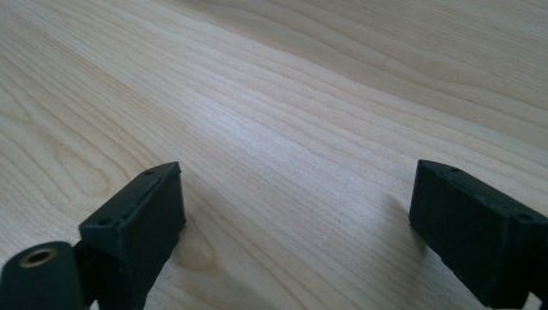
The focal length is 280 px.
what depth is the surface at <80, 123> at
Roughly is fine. Roughly 0.12 meters
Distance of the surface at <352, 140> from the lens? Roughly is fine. Roughly 0.12 meters
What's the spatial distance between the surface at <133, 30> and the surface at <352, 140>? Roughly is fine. Roughly 0.13 meters
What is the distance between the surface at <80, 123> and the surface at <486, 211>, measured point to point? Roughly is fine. Roughly 0.15 meters
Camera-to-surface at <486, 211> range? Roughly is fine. Roughly 0.06 meters
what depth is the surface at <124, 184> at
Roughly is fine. Roughly 0.11 meters
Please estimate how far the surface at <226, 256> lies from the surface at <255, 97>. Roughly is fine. Roughly 0.07 meters
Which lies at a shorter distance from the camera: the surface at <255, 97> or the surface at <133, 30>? The surface at <255, 97>
